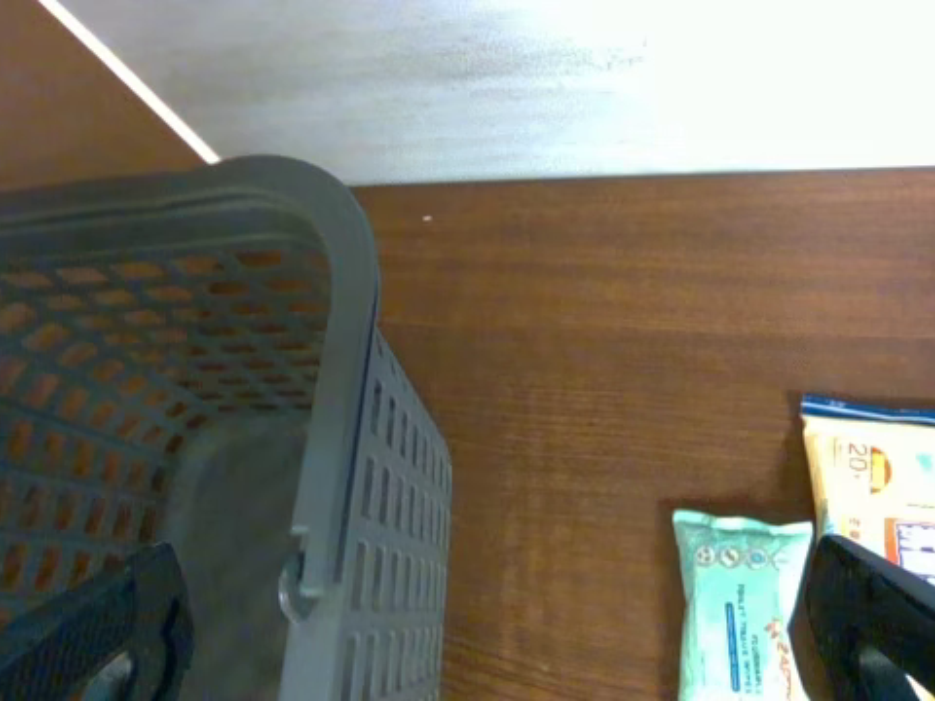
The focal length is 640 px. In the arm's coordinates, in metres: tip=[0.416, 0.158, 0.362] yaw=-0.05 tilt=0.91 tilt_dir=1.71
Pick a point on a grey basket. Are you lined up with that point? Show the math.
Grey basket: pixel (145, 390)
Where the gripper would land if lowered vertically: (626, 628)
Gap right in the image ≈ -0.326 m
Gap up in the image ≈ 0.154 m
Image right, in the arm's axes = (cos(yaw), sin(yaw)) = (cos(-0.05), sin(-0.05)) = (0.999, -0.050)
Image up, in the arm's axes = (-sin(yaw), cos(yaw)) = (0.050, 0.999)
Move = gap right * image right + gap up * image up = -0.326 * (0.999, -0.050) + 0.154 * (0.050, 0.999) = (-0.318, 0.170) m
New position = tip + move = (0.416, 0.158) + (-0.318, 0.170) = (0.098, 0.328) m
Length of the move = sqrt((-0.318)^2 + 0.170^2) = 0.361 m
Lined up (within 0.02 m)? 0.361 >= 0.02, so no
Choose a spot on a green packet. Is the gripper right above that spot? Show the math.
Green packet: pixel (743, 555)
Where the gripper would land if lowered vertically: (626, 628)
Gap right in the image ≈ 0.077 m
Gap up in the image ≈ 0.041 m
Image right, in the arm's axes = (cos(yaw), sin(yaw)) = (cos(-0.05), sin(-0.05)) = (0.999, -0.050)
Image up, in the arm's axes = (-sin(yaw), cos(yaw)) = (0.050, 0.999)
Move = gap right * image right + gap up * image up = 0.077 * (0.999, -0.050) + 0.041 * (0.050, 0.999) = (0.079, 0.037) m
New position = tip + move = (0.416, 0.158) + (0.079, 0.037) = (0.495, 0.195) m
Length of the move = sqrt(0.079^2 + 0.037^2) = 0.087 m
Lined up (within 0.02 m)? 0.087 >= 0.02, so no
